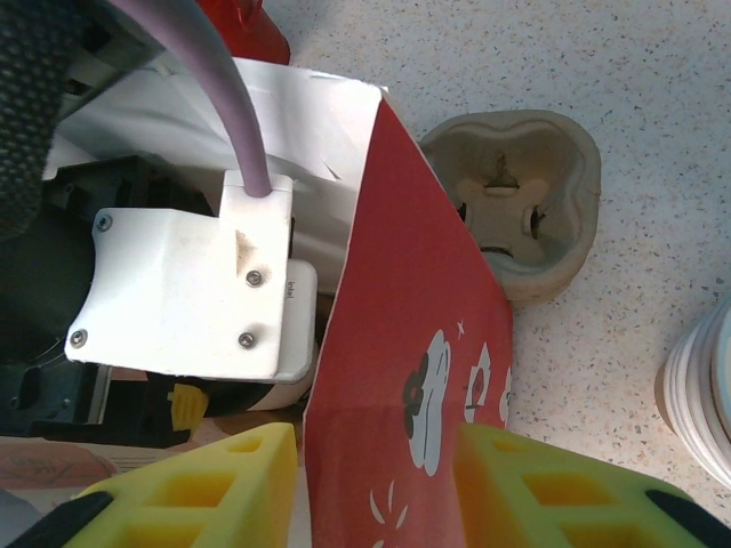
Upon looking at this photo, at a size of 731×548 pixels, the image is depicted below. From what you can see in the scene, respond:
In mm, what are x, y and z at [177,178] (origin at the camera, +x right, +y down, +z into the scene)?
(-76, -40, 179)

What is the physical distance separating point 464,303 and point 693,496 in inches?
8.59

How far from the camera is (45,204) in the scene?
146 mm

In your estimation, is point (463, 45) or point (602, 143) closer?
point (602, 143)

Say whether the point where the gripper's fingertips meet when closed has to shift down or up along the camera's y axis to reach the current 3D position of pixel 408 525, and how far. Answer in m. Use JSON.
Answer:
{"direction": "down", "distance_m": 0.027}

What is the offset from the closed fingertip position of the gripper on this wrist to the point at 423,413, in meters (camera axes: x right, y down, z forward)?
(0.014, 0.002, 0.028)

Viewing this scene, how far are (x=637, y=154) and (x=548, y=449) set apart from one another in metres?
0.307

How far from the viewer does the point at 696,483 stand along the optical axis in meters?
0.256

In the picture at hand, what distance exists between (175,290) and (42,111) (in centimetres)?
7.3

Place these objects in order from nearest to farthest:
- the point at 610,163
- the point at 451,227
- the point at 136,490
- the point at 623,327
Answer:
the point at 136,490, the point at 451,227, the point at 623,327, the point at 610,163

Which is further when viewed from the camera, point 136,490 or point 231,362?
point 231,362

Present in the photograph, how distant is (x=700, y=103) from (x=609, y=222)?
0.103m

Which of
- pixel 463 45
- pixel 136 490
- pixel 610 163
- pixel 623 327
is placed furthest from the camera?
pixel 463 45

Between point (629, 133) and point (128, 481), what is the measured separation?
0.362 meters

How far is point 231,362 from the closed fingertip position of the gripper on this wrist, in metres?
0.062

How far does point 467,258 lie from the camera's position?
154mm

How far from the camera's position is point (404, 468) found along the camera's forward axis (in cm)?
10.8

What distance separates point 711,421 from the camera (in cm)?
13.3

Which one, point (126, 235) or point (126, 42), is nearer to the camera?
point (126, 42)

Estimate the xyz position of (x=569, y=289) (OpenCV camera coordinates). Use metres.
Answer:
(0.139, 0.007, 0.306)

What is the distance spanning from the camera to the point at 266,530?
70 millimetres

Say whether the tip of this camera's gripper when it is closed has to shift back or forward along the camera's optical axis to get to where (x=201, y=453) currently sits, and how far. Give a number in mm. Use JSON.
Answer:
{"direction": "back", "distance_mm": 18}

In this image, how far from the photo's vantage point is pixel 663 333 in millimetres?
280

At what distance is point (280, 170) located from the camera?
0.139 m

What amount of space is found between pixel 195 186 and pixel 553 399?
0.251m

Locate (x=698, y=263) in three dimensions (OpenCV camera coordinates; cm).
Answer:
(21.2, -1.0, 28.3)

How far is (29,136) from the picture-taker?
0.243 ft
